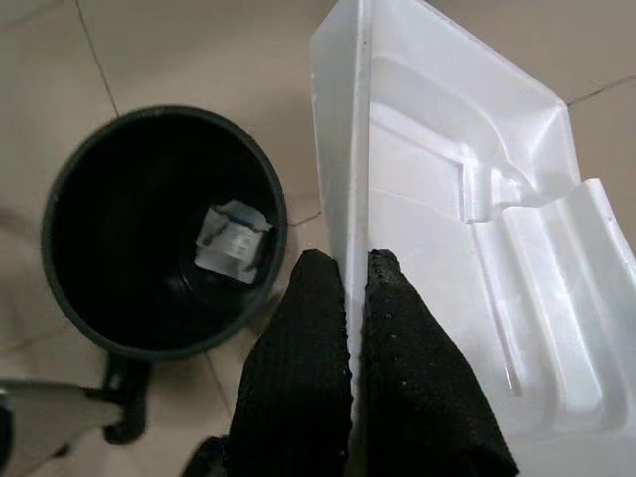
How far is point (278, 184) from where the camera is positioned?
398 millimetres

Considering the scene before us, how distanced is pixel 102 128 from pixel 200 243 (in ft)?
0.852

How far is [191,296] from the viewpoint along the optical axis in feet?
2.084

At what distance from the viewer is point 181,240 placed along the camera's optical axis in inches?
24.52

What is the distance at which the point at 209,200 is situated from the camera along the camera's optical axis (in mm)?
633

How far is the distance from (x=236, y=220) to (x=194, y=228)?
2.72 inches

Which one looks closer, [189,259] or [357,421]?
[357,421]

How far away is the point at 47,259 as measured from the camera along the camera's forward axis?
39.9cm

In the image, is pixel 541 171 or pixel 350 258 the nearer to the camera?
pixel 350 258

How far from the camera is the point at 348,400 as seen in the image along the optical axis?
0.206ft

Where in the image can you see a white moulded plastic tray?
(457, 248)

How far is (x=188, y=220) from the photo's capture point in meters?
0.621

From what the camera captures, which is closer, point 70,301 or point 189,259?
point 70,301

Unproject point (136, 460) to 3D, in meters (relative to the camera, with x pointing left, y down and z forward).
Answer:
(0.278, 0.349, 0.590)

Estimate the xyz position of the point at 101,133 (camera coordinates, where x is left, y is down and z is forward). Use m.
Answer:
(0.221, -0.097, 0.398)

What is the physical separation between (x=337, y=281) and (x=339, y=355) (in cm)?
1.3

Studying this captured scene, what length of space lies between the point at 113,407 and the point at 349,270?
0.616 metres

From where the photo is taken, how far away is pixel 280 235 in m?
0.406
